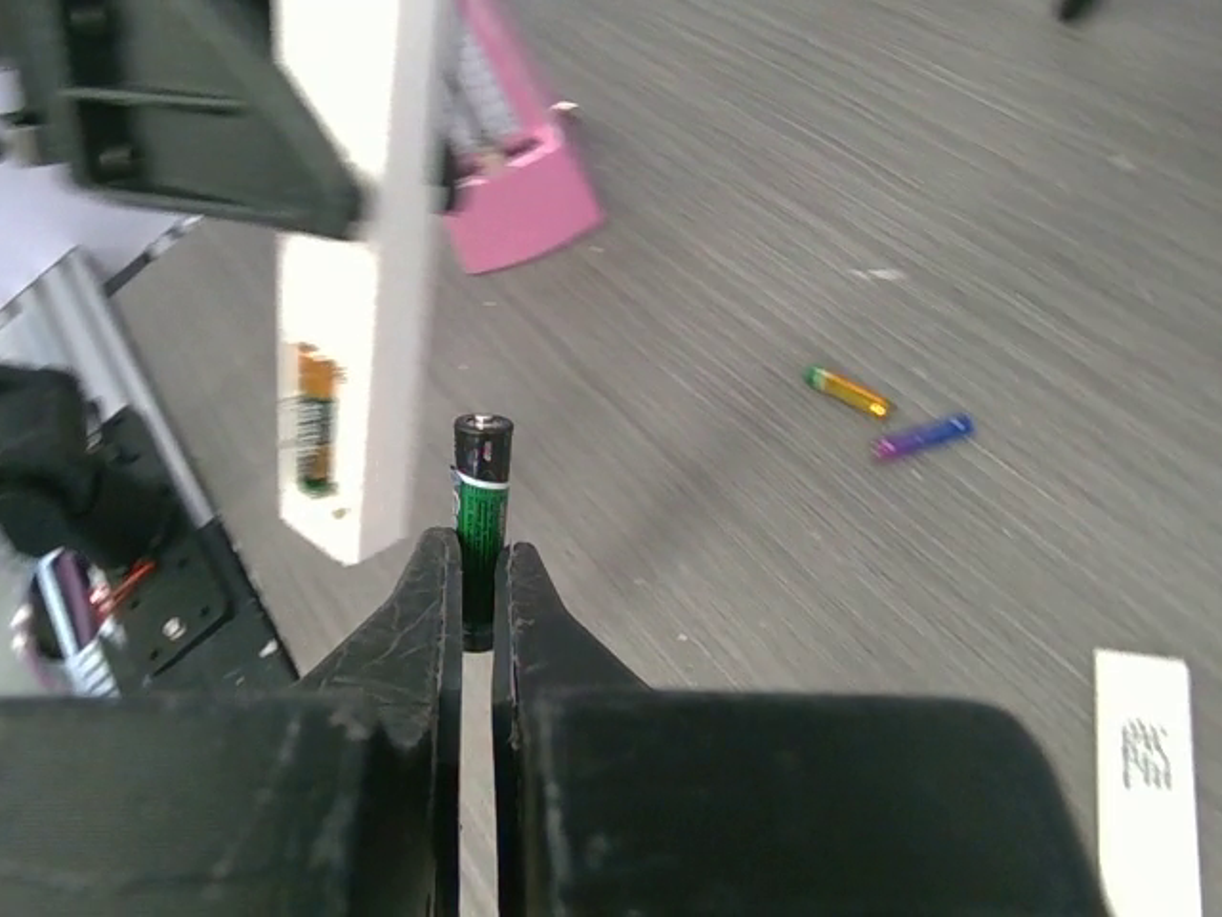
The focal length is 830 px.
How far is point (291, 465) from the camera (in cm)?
22.3
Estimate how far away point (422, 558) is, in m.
0.129
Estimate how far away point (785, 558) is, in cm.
38.5
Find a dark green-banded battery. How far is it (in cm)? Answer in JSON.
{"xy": [482, 430], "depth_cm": 13.6}
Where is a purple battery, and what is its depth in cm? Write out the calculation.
Pixel: (944, 430)
Edge pixels: (873, 452), (973, 422)
Size in pixels = √((973 − 873)² + (452 − 422)²) = 104 px
True size ≈ 4.5 cm
Depth = focal length × true size / size in pixels = 830 × 4.5 / 104 = 35.9 cm
